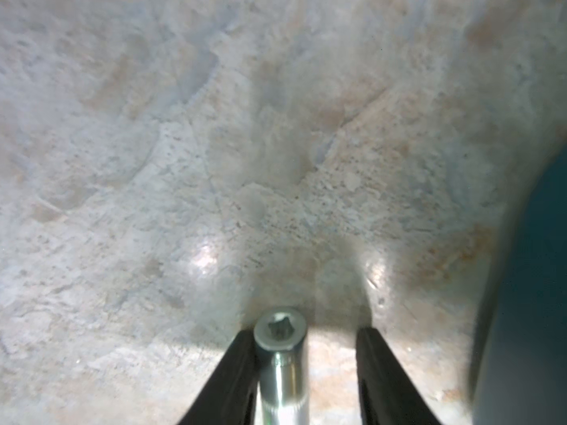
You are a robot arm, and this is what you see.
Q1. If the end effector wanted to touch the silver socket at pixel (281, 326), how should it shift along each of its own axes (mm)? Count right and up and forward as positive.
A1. -9, 10, -2

